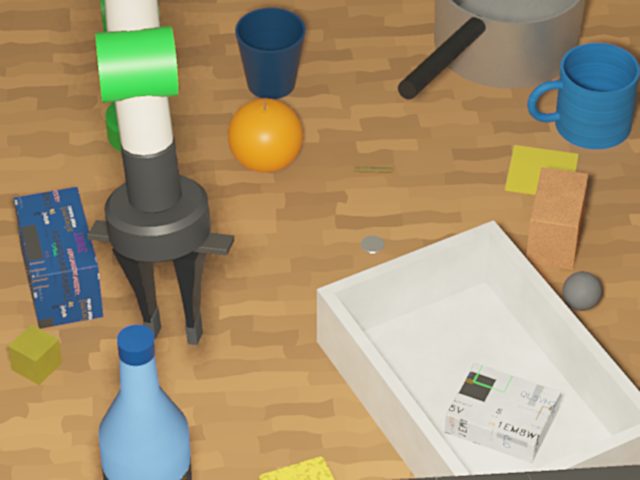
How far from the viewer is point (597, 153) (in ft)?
7.58

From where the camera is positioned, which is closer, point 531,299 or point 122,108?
point 122,108

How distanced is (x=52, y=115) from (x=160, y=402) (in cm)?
67.5

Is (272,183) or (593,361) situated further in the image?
(272,183)

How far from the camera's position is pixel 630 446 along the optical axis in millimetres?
1936

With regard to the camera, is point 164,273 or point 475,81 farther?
point 475,81

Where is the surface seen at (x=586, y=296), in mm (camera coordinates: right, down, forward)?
(265, 56, 2117)

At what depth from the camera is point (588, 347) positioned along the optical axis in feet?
6.59

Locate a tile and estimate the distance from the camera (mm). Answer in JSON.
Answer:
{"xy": [532, 165], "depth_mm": 2292}

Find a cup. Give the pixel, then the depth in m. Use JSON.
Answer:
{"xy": [270, 50], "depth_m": 2.391}

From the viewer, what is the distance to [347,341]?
6.675 ft

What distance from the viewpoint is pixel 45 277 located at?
2076 millimetres

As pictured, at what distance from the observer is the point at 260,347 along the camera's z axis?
6.919 ft

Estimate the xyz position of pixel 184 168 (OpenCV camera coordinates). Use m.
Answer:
(-0.146, -0.077, 2.291)

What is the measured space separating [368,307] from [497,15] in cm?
51.8

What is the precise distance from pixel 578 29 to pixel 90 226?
59.5 centimetres

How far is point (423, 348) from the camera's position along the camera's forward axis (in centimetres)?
210.4

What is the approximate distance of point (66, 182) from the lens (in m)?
2.28

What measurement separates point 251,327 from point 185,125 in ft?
1.02
